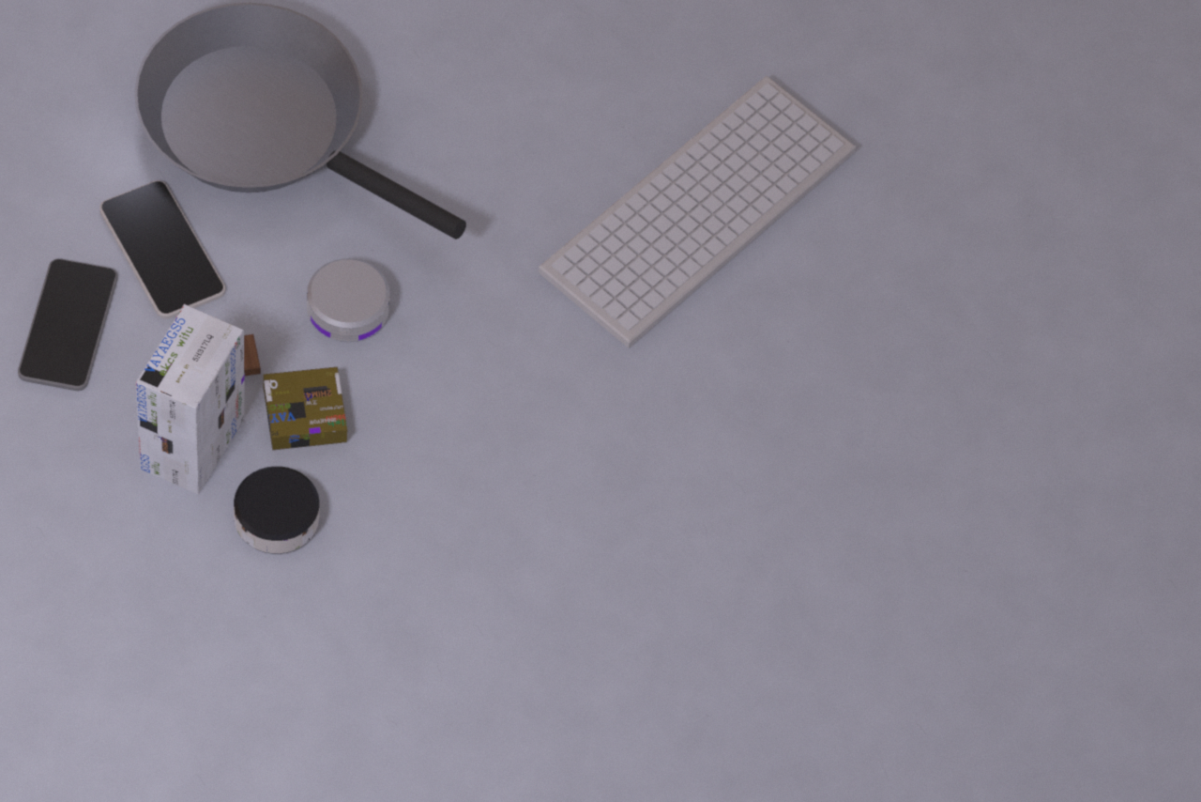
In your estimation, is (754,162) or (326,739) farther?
(754,162)

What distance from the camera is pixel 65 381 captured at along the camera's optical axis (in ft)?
12.254

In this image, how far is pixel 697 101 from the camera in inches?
157.01

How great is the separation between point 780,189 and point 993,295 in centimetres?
25.2

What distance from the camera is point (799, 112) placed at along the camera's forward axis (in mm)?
3970

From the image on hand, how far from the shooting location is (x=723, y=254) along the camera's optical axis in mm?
3871

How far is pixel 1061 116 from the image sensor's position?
401.6 cm

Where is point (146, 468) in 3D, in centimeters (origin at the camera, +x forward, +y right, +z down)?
(369.0, -45.4, 6.7)

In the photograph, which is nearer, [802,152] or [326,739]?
[326,739]

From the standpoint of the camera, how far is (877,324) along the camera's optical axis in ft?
12.656

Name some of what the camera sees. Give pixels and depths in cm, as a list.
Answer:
- phone (161, 249): 382.6 cm
- can (348, 300): 378.0 cm

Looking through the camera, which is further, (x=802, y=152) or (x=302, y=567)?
(x=802, y=152)

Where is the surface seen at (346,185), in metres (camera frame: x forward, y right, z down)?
(3.896, -0.268, -0.228)

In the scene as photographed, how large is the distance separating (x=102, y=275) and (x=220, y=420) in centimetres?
25.4

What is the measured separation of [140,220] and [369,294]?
10.28 inches

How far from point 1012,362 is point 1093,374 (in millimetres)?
85

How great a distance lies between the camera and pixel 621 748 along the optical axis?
358.0cm

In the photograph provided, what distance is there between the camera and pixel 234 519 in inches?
144.46
